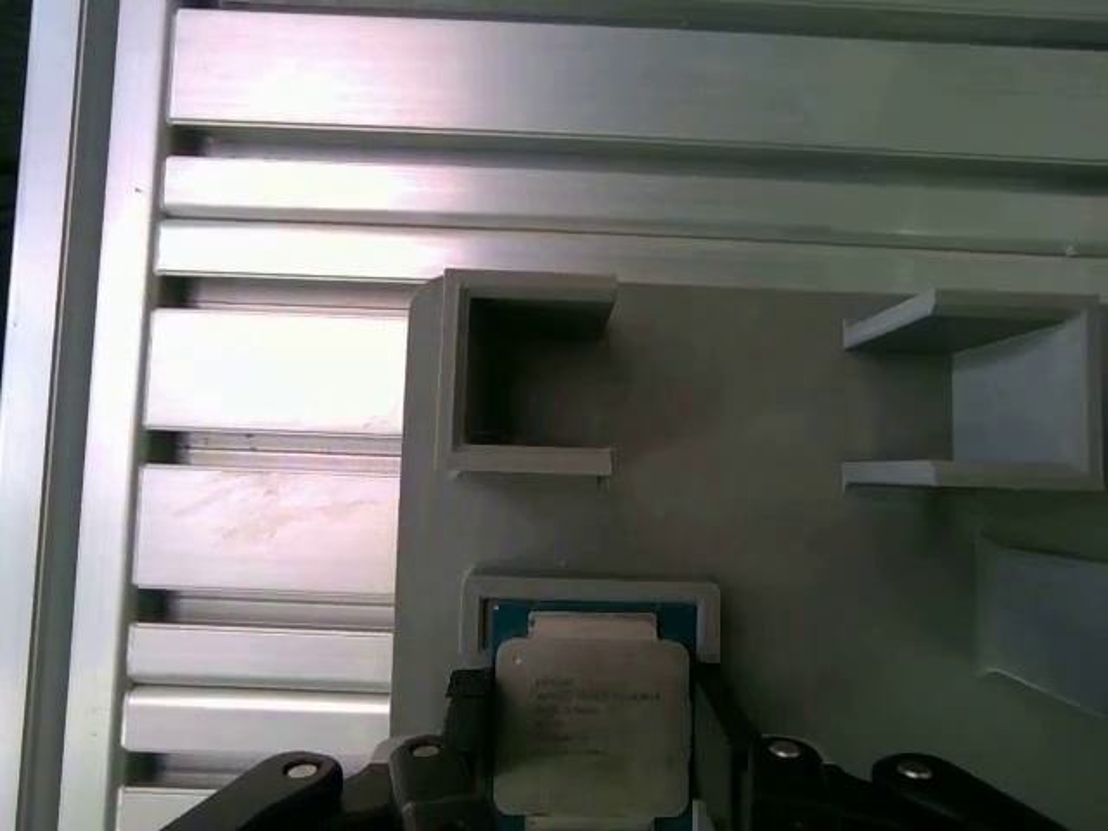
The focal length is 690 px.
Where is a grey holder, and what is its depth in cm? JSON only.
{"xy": [1022, 354], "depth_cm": 14.5}
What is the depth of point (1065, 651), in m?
0.14
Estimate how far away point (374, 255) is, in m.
0.18
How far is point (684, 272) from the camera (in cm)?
17.7
